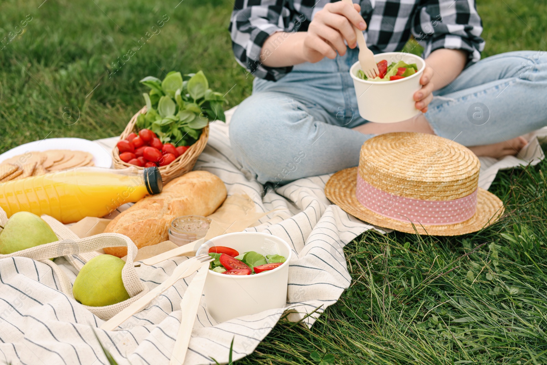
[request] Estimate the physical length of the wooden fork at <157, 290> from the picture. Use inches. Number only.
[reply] 6.8
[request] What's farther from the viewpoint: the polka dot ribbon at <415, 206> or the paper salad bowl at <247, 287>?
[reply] polka dot ribbon
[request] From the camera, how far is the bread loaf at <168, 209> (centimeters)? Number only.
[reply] 114.4
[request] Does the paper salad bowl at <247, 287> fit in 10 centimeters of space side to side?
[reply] no
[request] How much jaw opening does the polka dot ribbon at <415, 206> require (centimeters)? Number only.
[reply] 3.7
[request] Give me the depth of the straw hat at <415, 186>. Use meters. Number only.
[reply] 1.099
